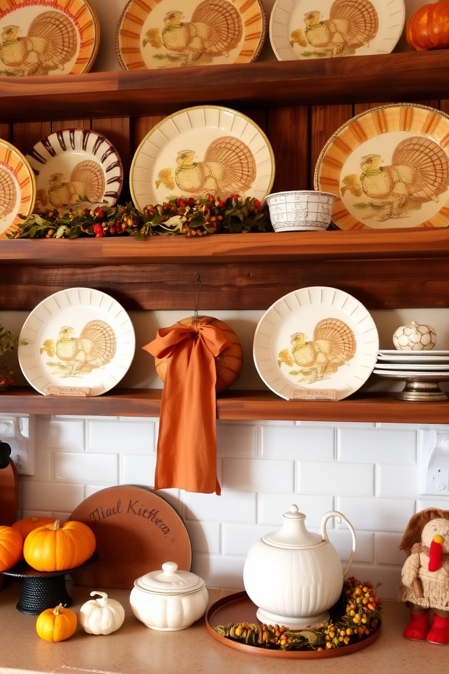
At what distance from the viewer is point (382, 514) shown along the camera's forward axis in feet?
5.84

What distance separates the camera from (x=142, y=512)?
1.83m

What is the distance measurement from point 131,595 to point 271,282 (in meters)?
0.82

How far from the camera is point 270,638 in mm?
1477

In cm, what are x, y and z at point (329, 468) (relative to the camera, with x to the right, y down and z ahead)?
(26, 33, 180)

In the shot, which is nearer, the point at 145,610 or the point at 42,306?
the point at 145,610

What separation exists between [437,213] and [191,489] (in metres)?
0.85

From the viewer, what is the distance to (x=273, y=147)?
1.80 m

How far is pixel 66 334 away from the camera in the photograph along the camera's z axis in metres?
1.83

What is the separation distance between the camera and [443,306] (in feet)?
5.73

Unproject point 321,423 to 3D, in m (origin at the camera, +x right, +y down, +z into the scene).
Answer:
(0.24, 0.21, 1.80)

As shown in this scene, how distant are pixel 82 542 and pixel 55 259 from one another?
2.22 ft

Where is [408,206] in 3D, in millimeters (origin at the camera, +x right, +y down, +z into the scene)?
(425, -301, 1679)

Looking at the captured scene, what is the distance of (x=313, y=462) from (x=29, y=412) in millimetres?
708

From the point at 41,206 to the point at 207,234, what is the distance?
0.51m

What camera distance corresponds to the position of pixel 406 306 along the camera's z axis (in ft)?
5.76

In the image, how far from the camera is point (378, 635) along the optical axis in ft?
5.13

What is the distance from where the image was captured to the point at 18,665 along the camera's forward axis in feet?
4.59

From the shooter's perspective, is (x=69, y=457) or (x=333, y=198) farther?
(x=69, y=457)

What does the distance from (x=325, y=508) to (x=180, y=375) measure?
1.68 feet
